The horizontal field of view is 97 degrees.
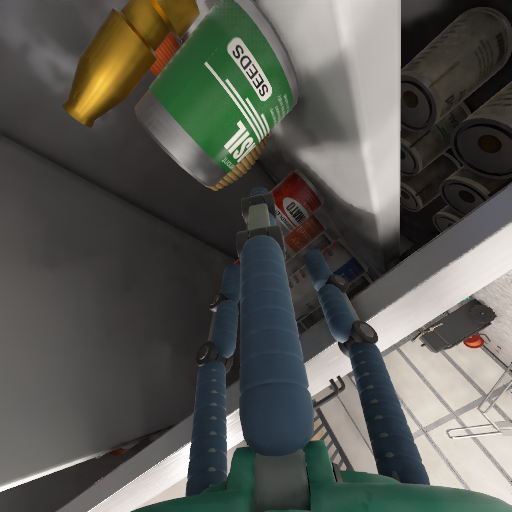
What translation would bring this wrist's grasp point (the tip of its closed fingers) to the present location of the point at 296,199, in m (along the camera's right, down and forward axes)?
(0.029, -0.053, 0.045)

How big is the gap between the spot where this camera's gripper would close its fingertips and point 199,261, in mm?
583

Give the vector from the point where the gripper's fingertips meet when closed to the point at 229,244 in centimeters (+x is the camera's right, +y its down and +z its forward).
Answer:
(-12.3, -4.5, 77.0)

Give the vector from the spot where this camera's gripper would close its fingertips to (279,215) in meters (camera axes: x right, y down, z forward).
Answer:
(0.013, -0.038, 0.050)

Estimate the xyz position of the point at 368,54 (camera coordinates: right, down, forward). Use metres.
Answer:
(0.032, -0.056, 0.063)

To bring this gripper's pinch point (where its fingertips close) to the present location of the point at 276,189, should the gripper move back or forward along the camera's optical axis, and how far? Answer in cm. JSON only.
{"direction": "forward", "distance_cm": 5.6}

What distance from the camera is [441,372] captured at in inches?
147.33

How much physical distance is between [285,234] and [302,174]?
0.063 m

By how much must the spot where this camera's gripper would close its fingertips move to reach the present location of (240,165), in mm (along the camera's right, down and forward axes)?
(-25, -79, 27)

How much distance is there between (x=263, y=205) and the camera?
0.380 ft

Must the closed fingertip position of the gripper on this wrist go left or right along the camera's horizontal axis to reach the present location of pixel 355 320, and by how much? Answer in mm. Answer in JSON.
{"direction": "right", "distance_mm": 48}

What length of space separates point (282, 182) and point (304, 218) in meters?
0.044

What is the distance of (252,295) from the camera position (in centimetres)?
6.3

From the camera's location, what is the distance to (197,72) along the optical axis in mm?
83

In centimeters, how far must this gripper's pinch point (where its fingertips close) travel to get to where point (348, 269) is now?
19.2

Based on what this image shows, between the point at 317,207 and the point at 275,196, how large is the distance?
0.046 metres

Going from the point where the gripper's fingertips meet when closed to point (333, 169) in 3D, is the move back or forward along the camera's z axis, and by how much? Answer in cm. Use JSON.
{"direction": "back", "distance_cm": 3.7}

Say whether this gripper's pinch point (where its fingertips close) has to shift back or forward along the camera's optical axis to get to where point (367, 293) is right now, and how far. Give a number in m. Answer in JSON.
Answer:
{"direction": "back", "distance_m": 0.020}

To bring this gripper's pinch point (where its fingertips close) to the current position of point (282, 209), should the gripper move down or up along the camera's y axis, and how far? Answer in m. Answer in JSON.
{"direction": "up", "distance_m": 0.043}

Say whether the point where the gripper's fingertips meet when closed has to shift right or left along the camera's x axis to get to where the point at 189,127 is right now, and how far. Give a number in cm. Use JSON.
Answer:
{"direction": "left", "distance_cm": 3.7}
